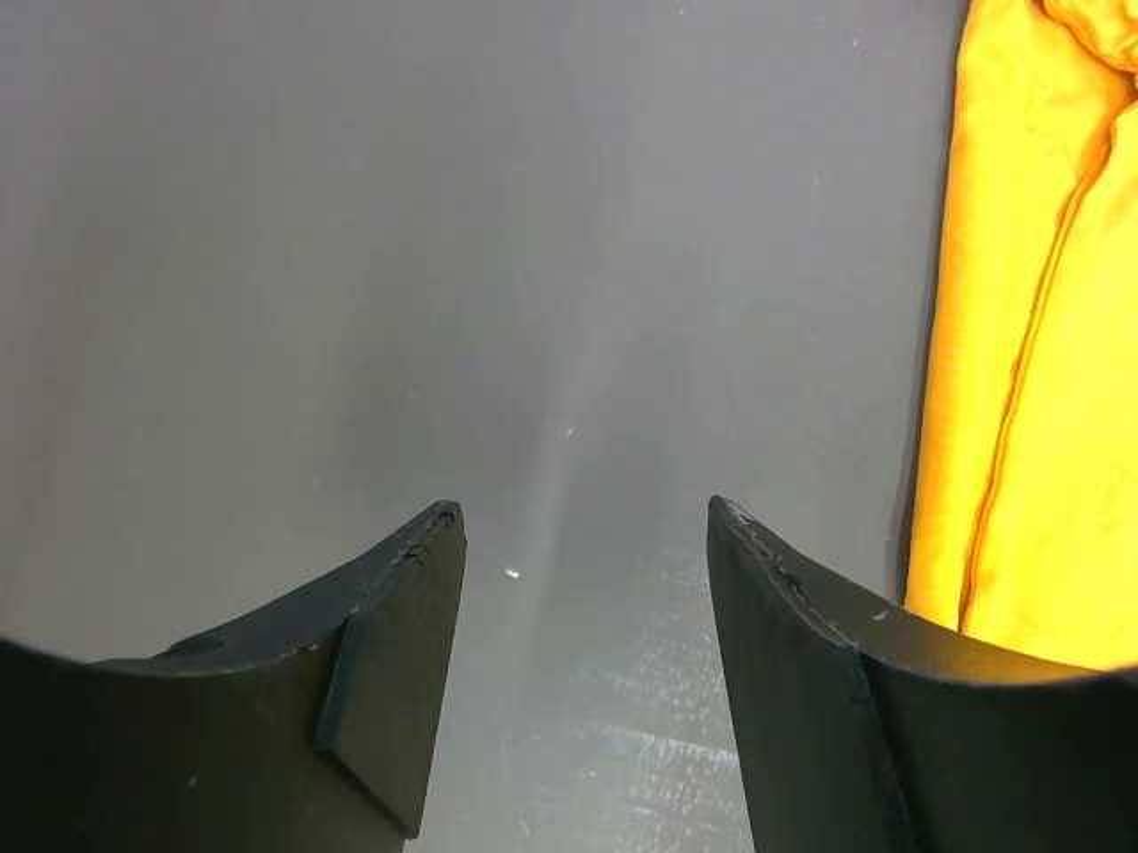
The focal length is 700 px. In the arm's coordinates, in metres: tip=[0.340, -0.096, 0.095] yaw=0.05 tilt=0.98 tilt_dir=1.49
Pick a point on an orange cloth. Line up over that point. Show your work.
Orange cloth: at (1025, 525)
Going straight down, the gripper lands at: (539, 508)
Gap right in the image ≈ 0.171 m
Gap up in the image ≈ -0.008 m
Image right, in the arm's axes = (cos(yaw), sin(yaw)) = (cos(0.05), sin(0.05)) = (0.999, 0.050)
Image up, in the arm's axes = (-sin(yaw), cos(yaw)) = (-0.050, 0.999)
Move = gap right × image right + gap up × image up = 0.171 × (0.999, 0.050) + (-0.008) × (-0.050, 0.999) = (0.171, 0.001) m
New position = tip + move = (0.340, -0.096) + (0.171, 0.001) = (0.511, -0.095) m
Distance to move = √(0.171² + 0.001²) = 0.171 m
Lined up already (within 0.02 m)? 0.171 ≥ 0.02, so no
